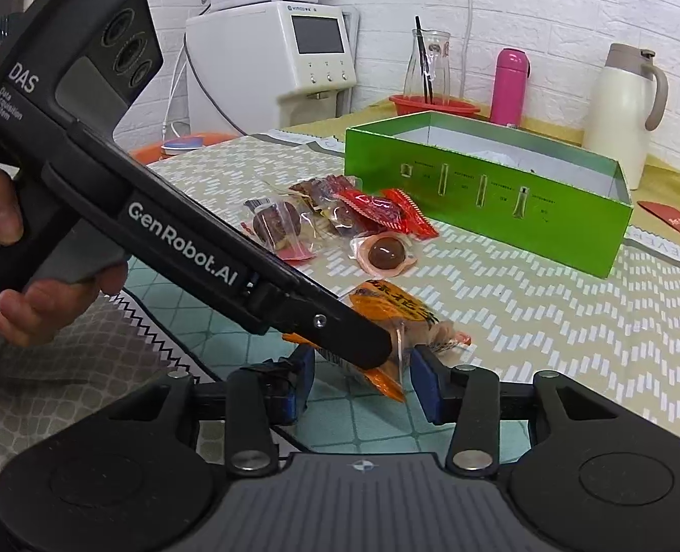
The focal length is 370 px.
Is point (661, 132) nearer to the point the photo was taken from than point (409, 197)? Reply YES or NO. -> NO
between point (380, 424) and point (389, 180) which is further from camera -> Point (389, 180) lies farther out.
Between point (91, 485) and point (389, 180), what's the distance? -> It comes to 348 mm.
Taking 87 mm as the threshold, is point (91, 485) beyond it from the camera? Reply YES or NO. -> NO
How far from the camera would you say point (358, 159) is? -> 366 mm from the camera.
